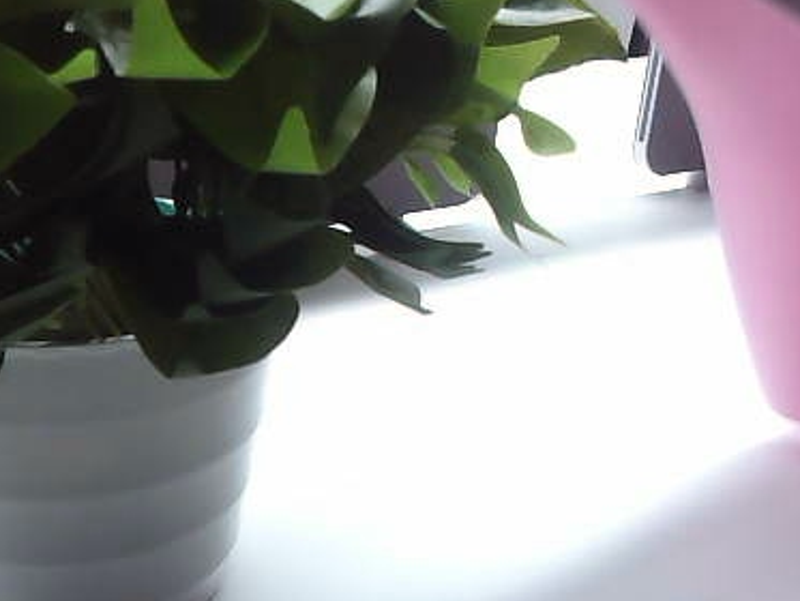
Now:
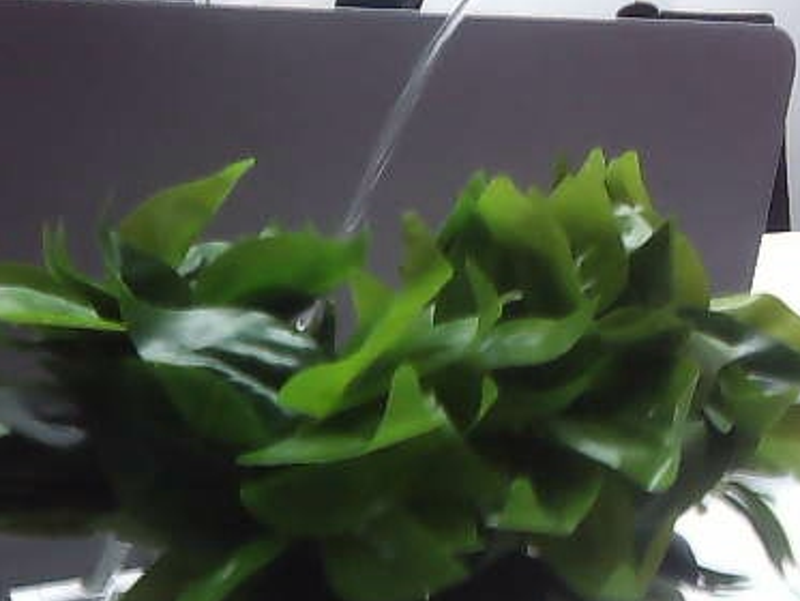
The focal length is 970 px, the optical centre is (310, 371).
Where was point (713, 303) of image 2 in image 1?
out of view
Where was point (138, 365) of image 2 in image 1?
out of view
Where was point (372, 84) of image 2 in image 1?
out of view
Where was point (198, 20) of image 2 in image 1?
out of view
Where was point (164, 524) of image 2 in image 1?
out of view
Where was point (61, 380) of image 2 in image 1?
out of view
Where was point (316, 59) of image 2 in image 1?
out of view
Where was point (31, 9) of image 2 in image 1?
out of view
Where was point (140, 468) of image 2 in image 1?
out of view
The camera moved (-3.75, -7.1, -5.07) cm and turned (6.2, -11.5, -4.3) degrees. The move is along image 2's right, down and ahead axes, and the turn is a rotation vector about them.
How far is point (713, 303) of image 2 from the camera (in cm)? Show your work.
Match in image 1: out of view, so can't triangulate
Estimated depth: about 36.2 cm
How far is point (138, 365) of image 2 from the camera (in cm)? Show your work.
Match in image 1: out of view, so can't triangulate
Estimated depth: about 27.4 cm
